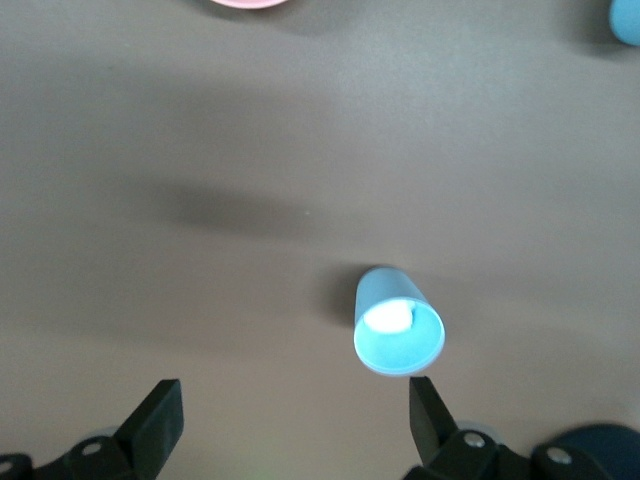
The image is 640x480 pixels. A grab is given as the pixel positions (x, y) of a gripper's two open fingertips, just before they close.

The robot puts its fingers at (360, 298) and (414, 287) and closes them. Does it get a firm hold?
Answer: No

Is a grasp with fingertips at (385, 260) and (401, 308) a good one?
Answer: Yes

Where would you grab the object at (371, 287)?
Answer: [[344, 302], [430, 283]]

